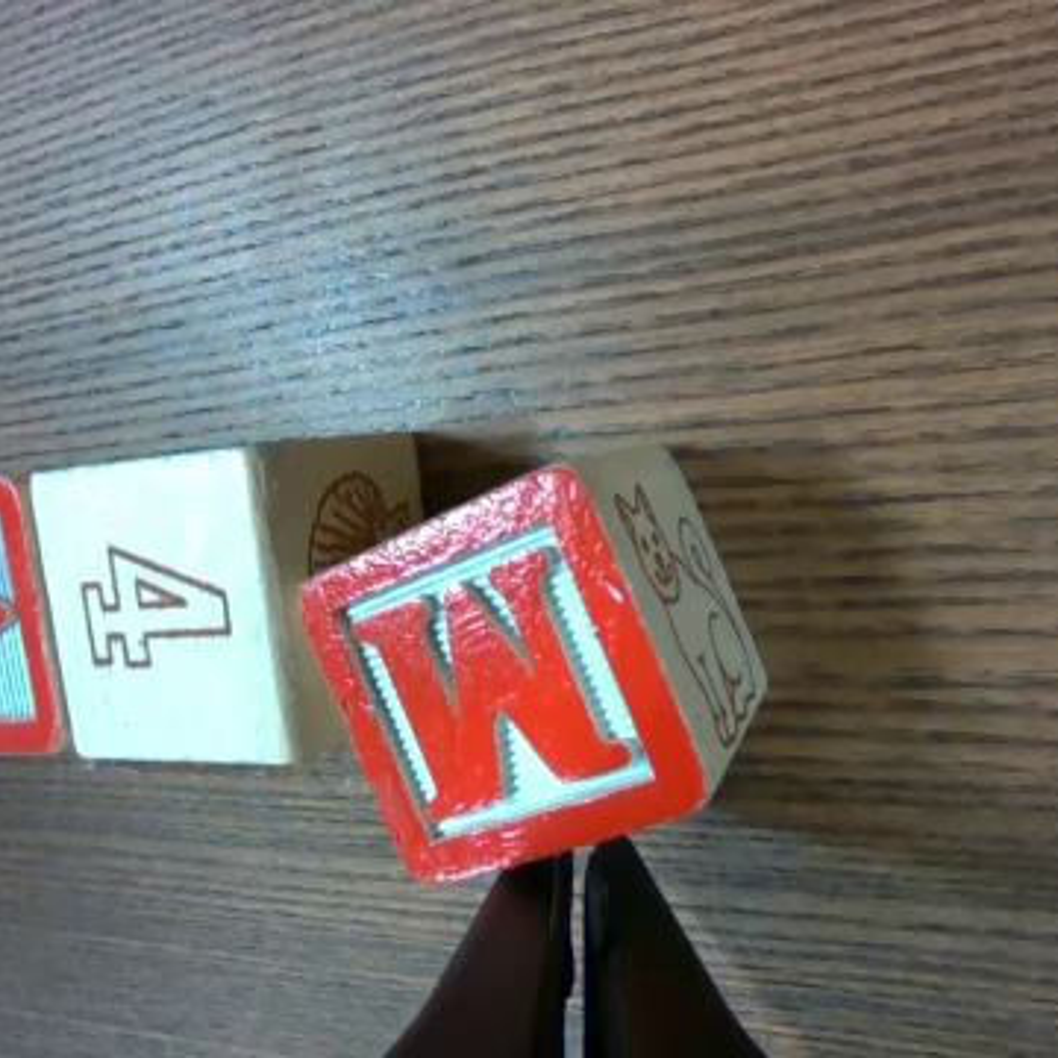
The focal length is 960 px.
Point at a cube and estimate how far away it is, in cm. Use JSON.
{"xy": [530, 633], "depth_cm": 7.6}
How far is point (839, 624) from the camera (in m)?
0.099
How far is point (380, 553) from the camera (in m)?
0.079
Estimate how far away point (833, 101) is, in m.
0.092
